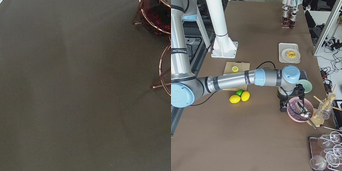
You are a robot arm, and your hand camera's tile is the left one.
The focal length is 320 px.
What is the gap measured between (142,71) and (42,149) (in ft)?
0.54

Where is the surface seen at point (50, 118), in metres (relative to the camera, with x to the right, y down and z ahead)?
(-0.046, 0.043, 0.417)

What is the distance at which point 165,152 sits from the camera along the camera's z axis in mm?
411

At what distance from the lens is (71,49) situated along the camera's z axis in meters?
0.43

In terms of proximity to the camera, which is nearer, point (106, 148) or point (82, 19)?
point (106, 148)

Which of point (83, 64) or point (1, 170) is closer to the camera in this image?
point (1, 170)

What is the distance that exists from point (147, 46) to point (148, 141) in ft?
0.41

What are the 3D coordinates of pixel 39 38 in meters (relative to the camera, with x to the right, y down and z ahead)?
(-0.063, -0.063, 0.437)

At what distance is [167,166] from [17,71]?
22.8 centimetres

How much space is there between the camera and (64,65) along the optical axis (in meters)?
0.43

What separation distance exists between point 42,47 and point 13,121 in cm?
10.6

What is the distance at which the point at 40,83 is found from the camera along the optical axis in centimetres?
42.6

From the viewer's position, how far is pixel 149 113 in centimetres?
42.0

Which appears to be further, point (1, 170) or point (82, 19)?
point (82, 19)

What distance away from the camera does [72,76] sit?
0.43 meters

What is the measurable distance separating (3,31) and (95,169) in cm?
22.1

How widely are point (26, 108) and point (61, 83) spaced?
57 mm

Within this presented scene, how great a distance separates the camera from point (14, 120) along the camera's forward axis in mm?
416

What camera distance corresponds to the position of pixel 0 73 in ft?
1.40

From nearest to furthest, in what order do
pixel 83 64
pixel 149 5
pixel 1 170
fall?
pixel 149 5 → pixel 1 170 → pixel 83 64

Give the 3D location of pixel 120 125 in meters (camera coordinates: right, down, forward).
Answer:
(0.044, 0.051, 0.417)

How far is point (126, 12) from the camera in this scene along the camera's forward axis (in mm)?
445

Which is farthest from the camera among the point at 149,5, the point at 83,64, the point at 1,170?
the point at 83,64
